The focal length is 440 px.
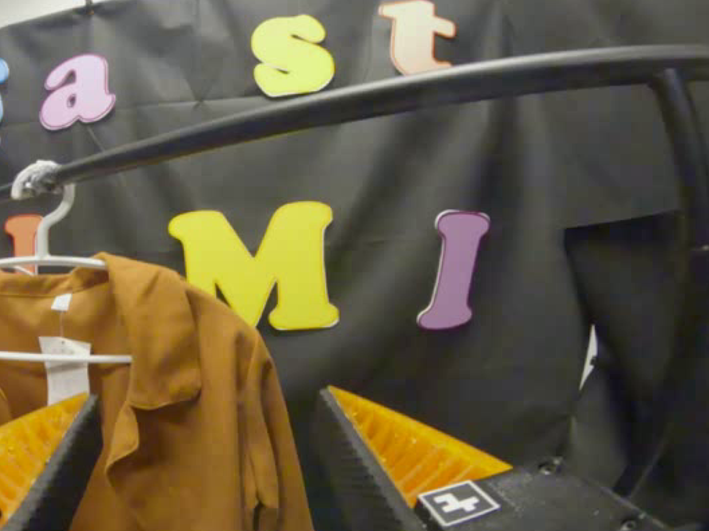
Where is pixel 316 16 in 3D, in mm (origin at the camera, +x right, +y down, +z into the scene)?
(-44, -676, 891)

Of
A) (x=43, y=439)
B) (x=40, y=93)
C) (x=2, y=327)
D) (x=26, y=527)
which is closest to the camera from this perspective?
(x=26, y=527)

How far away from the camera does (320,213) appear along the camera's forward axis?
0.890 meters

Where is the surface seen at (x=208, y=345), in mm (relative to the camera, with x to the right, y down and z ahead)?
(-111, 73, 321)

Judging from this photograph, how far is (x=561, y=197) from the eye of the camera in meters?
0.946

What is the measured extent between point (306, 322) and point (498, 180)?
575 mm

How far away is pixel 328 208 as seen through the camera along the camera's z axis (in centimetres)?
89.5

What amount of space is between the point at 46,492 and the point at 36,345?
31.1 centimetres

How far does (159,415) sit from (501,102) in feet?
3.388

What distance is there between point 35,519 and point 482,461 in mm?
109

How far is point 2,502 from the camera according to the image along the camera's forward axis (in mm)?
58

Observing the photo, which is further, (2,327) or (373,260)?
(373,260)

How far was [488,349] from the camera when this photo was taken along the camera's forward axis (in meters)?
1.005

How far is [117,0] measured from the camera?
77.1 centimetres

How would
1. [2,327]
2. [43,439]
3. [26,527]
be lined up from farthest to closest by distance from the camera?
[2,327]
[43,439]
[26,527]

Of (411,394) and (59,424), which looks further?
(411,394)

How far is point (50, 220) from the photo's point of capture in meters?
0.286

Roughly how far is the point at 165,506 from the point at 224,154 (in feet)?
2.472

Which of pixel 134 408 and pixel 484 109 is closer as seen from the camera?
pixel 134 408

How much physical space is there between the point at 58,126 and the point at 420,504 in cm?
102.7

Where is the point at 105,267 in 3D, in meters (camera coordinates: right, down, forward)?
(-0.194, 0.005, 0.299)

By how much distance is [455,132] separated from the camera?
0.954 meters

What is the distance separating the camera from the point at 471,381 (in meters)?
1.010
